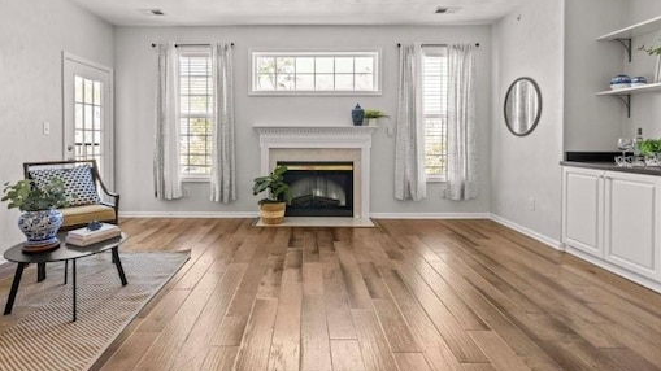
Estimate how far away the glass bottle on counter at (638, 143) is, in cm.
342.4
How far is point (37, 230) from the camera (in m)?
2.545
